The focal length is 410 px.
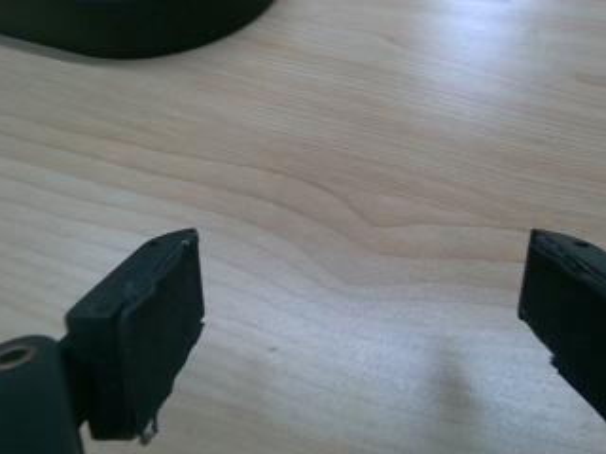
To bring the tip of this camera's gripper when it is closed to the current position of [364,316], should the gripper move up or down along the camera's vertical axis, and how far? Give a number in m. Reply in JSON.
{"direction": "down", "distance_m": 0.023}

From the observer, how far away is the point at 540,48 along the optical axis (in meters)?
0.20

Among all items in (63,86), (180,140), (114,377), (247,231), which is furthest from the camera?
(63,86)

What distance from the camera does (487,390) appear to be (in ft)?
0.40

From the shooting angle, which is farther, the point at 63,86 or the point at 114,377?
the point at 63,86

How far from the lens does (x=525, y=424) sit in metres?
0.12

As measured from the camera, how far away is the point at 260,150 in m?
0.17

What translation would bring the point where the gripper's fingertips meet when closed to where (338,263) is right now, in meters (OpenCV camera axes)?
(-0.002, 0.007, 0.034)

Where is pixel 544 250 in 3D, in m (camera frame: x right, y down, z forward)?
(0.050, 0.005, 0.083)

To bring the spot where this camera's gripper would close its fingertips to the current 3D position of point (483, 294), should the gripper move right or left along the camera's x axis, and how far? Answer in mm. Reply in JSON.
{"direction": "right", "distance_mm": 46}

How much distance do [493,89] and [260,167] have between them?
113 millimetres

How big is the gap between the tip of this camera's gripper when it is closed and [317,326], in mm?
36

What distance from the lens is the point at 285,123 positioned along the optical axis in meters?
0.18

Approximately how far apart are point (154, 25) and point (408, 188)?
0.14 meters

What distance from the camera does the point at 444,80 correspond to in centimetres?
18.9

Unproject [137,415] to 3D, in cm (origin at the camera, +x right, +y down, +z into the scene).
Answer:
(-2.7, 3.1, 6.8)

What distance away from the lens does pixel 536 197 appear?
0.505 ft

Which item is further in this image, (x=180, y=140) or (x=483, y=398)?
(x=180, y=140)

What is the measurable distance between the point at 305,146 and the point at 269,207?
0.03 m

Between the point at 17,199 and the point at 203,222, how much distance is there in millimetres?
78

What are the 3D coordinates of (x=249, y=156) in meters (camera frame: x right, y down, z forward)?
(-0.022, -0.030, 0.173)

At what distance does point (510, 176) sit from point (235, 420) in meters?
0.13

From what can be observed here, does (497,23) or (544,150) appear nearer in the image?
(544,150)

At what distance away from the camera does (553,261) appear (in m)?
0.08

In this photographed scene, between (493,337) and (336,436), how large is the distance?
0.191 ft

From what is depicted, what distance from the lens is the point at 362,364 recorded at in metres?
0.13

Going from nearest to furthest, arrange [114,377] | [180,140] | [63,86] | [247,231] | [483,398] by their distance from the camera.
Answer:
[114,377] → [483,398] → [247,231] → [180,140] → [63,86]
